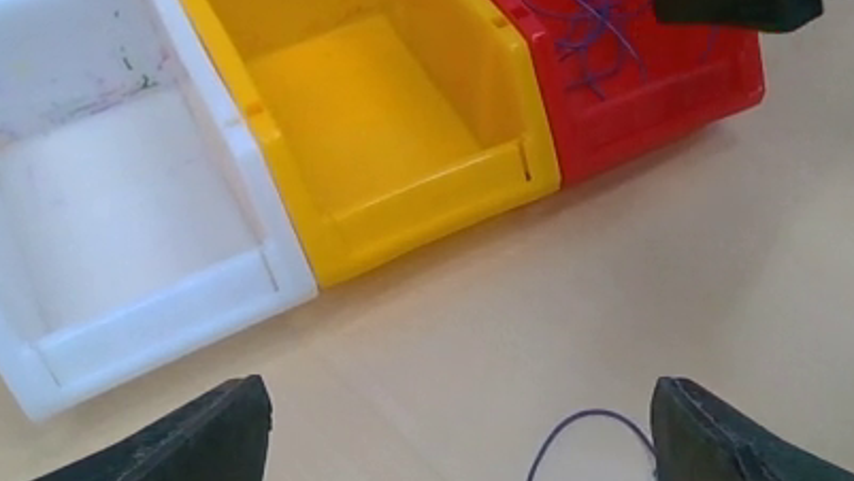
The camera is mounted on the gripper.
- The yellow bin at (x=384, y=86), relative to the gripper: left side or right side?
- Left.
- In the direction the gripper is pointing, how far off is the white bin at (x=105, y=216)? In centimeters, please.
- 20.0 centimeters.
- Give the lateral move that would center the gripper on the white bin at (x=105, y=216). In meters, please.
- Left 0.177 meters.
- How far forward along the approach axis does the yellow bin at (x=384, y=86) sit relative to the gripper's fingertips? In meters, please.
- 0.289 meters.
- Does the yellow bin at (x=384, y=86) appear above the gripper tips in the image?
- Yes.
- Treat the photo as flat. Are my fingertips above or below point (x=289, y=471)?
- Above.
